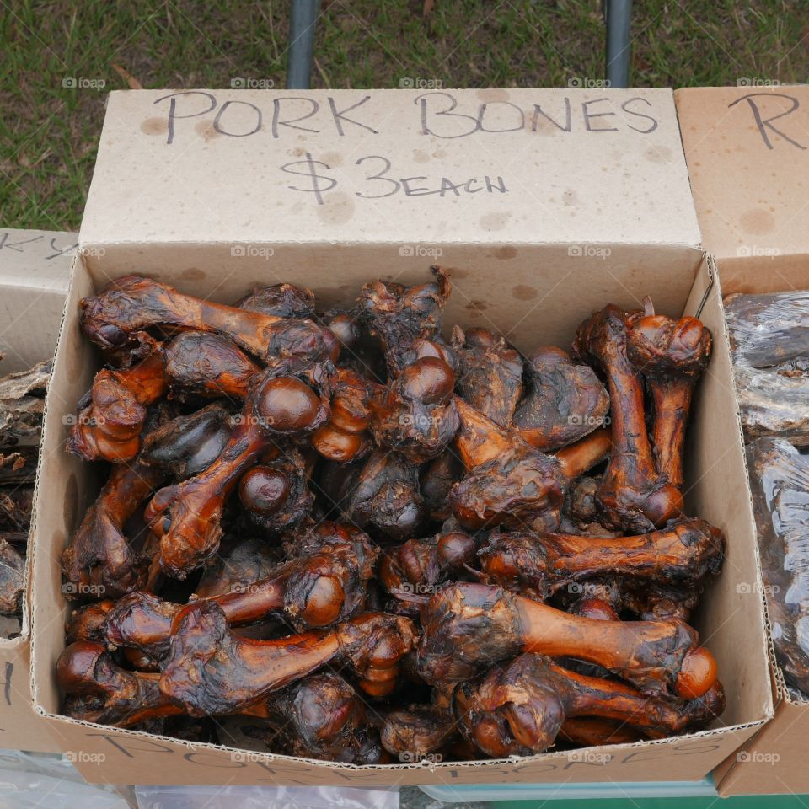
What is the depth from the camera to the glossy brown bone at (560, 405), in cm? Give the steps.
Edge pixels: (555, 348), (555, 451)
Physical size across the line of sight ≈ 7.8 cm
Apparent size = 451 − 348 = 103 px
Focal length ≈ 1350 px
Distance = focal length × physical size / apparent size = 1350 × 7.8 / 103 = 102.2 cm
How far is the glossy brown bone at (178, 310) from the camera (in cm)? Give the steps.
Edge pixels: (80, 316), (339, 342)
Physical size across the line of sight ≈ 19.6 cm
Apparent size = √((339 − 80)² + (342 − 316)²) = 260 px
Distance = focal length × physical size / apparent size = 1350 × 19.6 / 260 = 101.8 cm
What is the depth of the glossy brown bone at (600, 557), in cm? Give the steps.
Edge pixels: (479, 569), (722, 551)
Physical size across the line of sight ≈ 17.3 cm
Apparent size = √((722 − 479)² + (569 − 551)²) = 244 px
Distance = focal length × physical size / apparent size = 1350 × 17.3 / 244 = 95.7 cm
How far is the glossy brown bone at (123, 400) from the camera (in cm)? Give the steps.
Edge pixels: (158, 350), (107, 462)
Physical size across the line of sight ≈ 8.8 cm
Apparent size = √((158 − 107)² + (462 − 350)²) = 123 px
Distance = focal length × physical size / apparent size = 1350 × 8.8 / 123 = 96.6 cm
